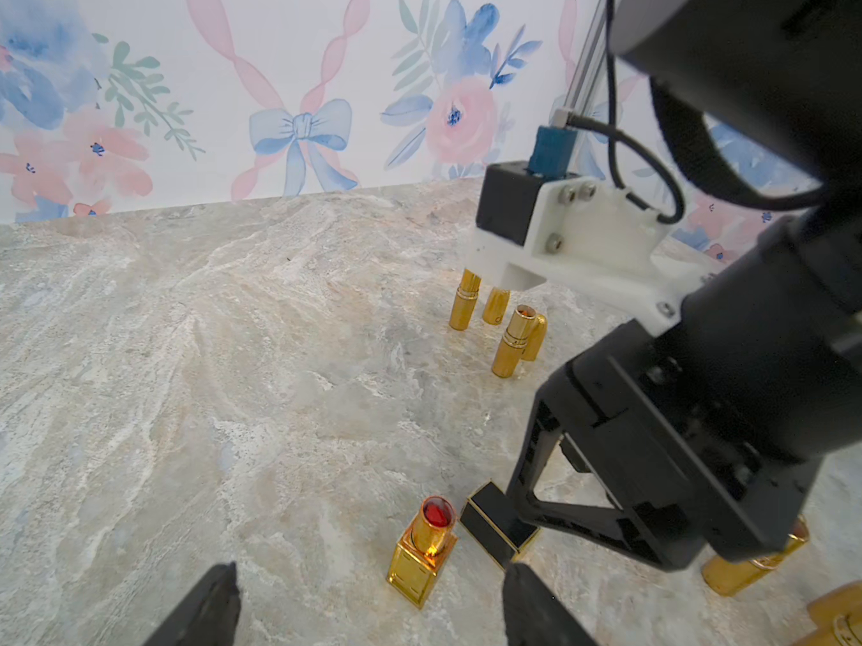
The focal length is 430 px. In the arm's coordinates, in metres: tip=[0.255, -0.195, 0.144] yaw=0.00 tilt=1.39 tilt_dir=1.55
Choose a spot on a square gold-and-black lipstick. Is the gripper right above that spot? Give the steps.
Square gold-and-black lipstick: pixel (421, 550)
Spot straight below the gripper: below the picture
Gap right in the picture ≈ 0.034 m
Gap up in the picture ≈ 0.058 m
Picture right, in the arm's axes = (cos(yaw), sin(yaw)) = (cos(0.00), sin(0.00)) = (1.000, 0.000)
Picture up, in the arm's axes = (-sin(yaw), cos(yaw)) = (0.000, 1.000)
Move = gap right × picture right + gap up × picture up = 0.034 × (1.000, 0.000) + 0.058 × (0.000, 1.000) = (0.034, 0.058) m
Target = tip + move = (0.255, -0.195) + (0.034, 0.058) = (0.289, -0.137) m
Length of the move = √(0.034² + 0.058²) = 0.067 m
Lined up (within 0.02 m)? 0.067 ≥ 0.02, so no
